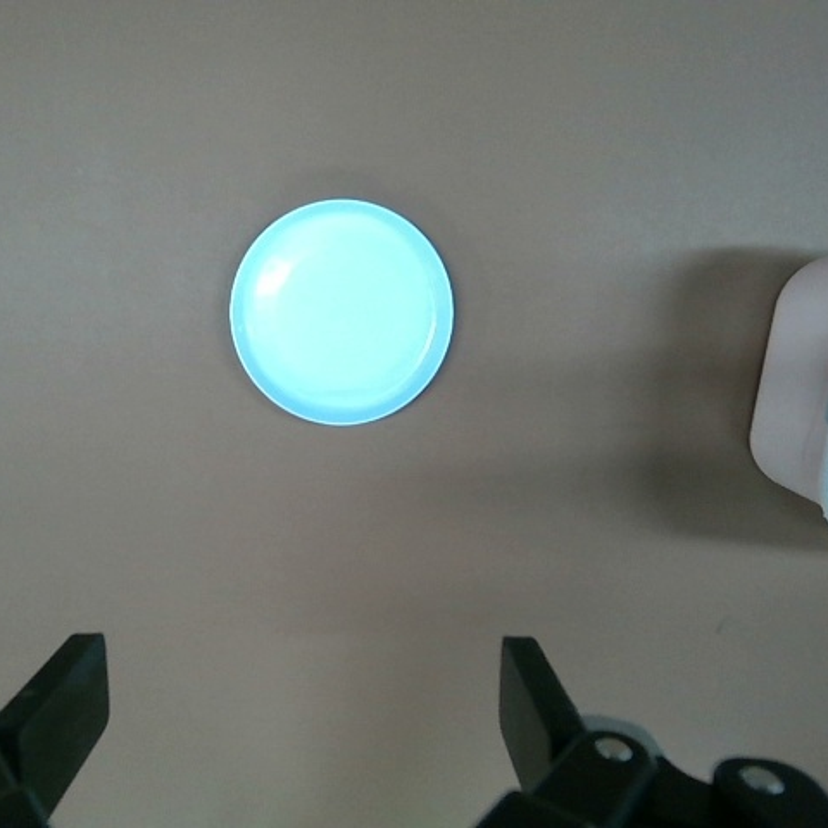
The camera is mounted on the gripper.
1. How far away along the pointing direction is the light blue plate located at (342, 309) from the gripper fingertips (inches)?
16.4
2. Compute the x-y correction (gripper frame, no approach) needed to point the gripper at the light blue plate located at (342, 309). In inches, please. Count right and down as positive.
(+0.3, -4.8)
